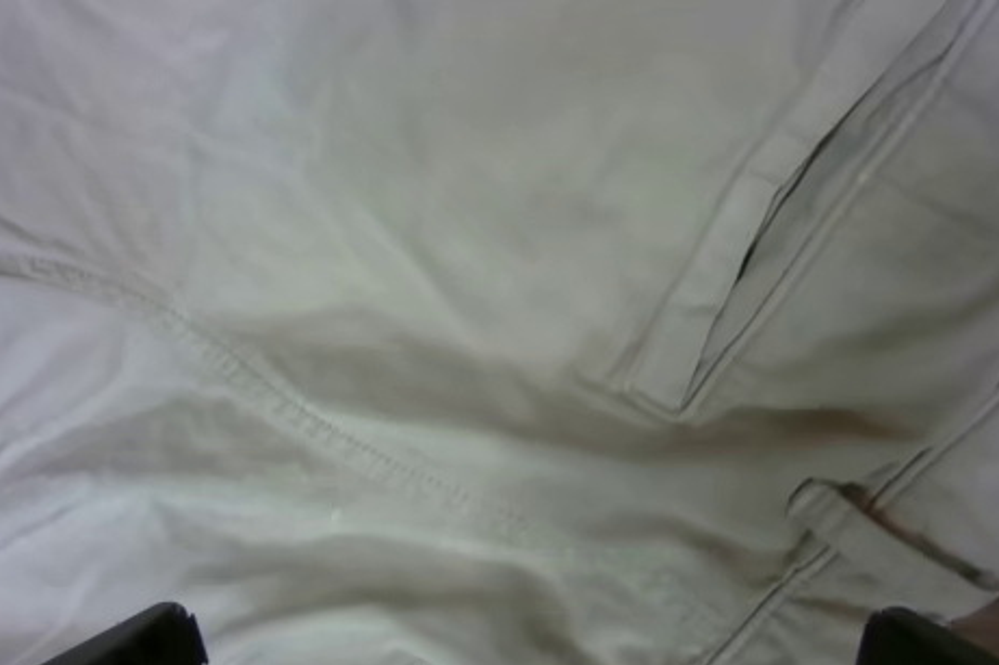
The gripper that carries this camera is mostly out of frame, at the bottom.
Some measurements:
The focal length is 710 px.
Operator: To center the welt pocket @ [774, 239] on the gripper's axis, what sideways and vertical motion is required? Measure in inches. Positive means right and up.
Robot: (2.5, 1.2)
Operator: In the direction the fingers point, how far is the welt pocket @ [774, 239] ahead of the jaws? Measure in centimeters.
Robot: 11.2
